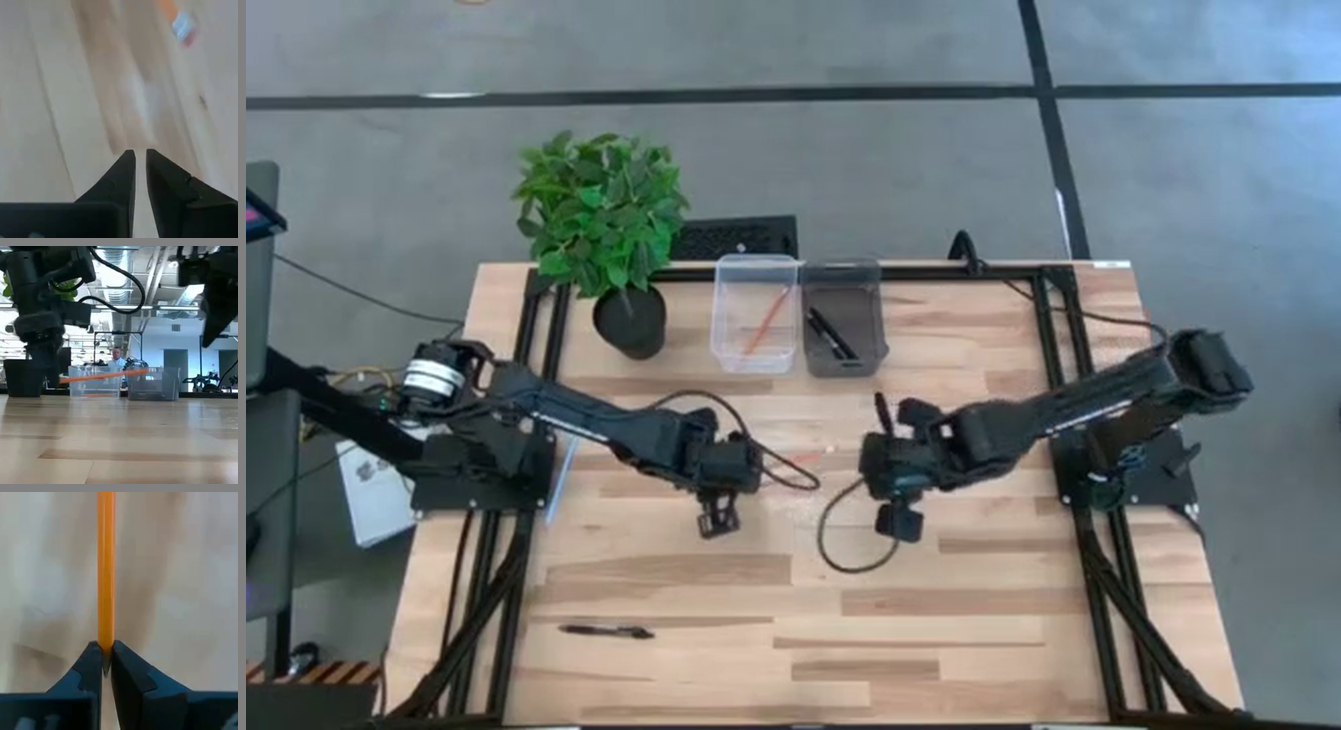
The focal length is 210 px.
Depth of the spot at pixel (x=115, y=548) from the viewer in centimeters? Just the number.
13.6
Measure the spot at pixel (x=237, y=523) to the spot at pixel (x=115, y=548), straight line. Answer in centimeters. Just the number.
7.4
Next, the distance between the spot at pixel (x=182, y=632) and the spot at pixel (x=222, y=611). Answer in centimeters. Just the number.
2.7
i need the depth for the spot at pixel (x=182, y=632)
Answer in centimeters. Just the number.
14.2
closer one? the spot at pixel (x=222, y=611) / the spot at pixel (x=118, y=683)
spot at pixel (x=118, y=683)
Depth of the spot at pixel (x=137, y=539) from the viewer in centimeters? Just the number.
13.7
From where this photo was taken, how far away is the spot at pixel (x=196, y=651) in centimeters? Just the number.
14.3
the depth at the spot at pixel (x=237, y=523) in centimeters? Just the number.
14.2
